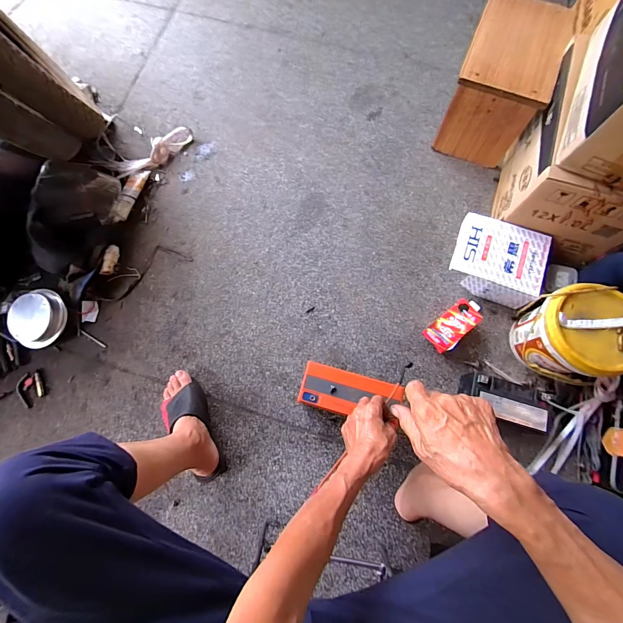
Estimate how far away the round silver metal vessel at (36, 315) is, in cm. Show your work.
Endpoints: (6, 319), (68, 319)
Physical span ≈ 14.1 cm
Span in pixels = 68 - 6 = 62 px
Focal length ≈ 330 px
Distance = focal length * physical span / span in pixels = 330 * 14.1 / 62 = 75.0 cm
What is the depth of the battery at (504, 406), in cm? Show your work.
Endpoints: (458, 385), (550, 415)
Physical span ≈ 20.5 cm
Span in pixels = sqrt((550 - 458)^2 + (415 - 385)^2) = 97 px
Distance = focal length * physical span / span in pixels = 330 * 20.5 / 97 = 69.7 cm
